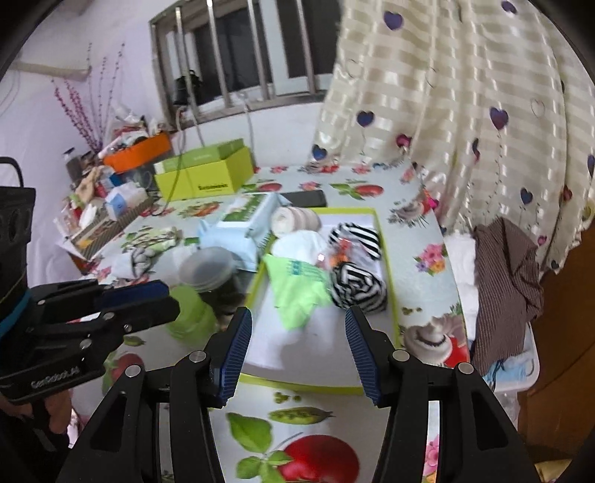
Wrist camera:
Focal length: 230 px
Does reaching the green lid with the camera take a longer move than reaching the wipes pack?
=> no
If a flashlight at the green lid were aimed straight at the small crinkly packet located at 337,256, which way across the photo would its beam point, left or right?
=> right
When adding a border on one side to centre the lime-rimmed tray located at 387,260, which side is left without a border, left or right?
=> left
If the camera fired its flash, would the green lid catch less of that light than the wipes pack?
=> no
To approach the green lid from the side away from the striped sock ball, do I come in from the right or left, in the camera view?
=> left
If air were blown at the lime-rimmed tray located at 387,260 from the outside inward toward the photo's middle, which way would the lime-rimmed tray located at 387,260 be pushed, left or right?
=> left
